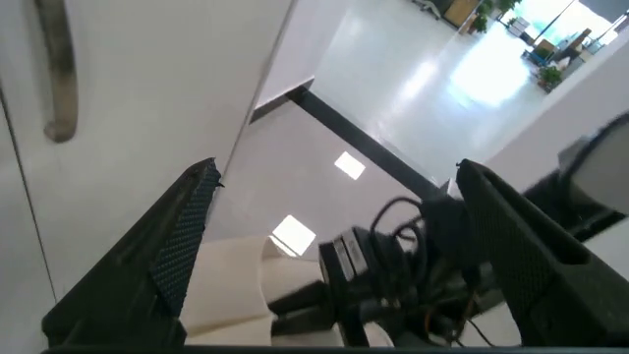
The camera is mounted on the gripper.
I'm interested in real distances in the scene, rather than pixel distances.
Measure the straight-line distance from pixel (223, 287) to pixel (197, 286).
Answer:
2.4 centimeters
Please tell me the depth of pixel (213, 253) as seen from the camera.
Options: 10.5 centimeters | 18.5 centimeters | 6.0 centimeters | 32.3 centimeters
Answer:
32.3 centimeters
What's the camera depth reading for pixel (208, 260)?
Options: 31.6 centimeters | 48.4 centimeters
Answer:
31.6 centimeters
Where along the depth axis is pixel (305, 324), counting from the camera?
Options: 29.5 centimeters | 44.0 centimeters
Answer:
29.5 centimeters
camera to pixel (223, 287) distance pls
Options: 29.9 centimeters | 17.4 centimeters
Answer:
29.9 centimeters
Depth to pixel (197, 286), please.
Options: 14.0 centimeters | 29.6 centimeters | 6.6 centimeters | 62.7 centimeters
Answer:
29.6 centimeters
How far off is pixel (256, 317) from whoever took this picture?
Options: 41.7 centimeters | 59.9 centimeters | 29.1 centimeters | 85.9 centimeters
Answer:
29.1 centimeters
